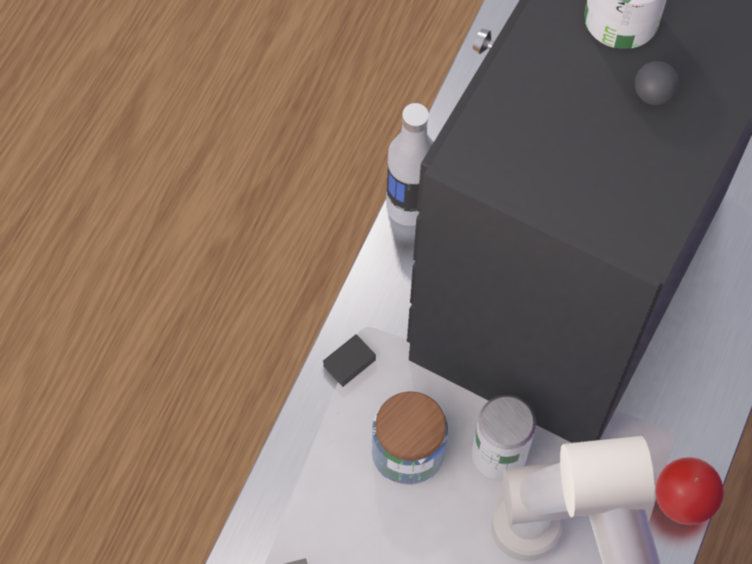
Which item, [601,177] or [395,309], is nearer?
[601,177]

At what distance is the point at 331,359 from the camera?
2033 mm

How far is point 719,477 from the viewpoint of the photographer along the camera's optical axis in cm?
194.0

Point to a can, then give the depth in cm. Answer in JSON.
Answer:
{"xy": [503, 435], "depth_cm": 188.7}

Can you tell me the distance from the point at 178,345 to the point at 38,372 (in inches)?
9.72

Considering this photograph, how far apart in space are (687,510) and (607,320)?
35.0 cm

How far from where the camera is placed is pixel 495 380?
1.967 metres

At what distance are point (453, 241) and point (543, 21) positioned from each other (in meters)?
0.241

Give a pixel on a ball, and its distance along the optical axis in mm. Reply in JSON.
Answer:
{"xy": [656, 83], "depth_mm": 1613}

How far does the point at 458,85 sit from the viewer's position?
222.0 cm

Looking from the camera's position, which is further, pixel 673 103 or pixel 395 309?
pixel 395 309

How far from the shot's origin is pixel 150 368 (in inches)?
114.25

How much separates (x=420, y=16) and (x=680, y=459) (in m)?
1.477

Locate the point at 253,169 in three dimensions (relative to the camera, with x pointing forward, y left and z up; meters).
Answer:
(3.067, 0.226, 0.207)

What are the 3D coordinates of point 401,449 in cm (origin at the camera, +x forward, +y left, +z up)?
(190.1, -2.9, -19.1)

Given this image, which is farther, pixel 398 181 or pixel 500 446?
pixel 398 181

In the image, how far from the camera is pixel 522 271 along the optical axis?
5.524 ft

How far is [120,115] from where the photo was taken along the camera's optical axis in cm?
311.1

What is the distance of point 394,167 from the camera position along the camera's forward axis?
201.1 centimetres
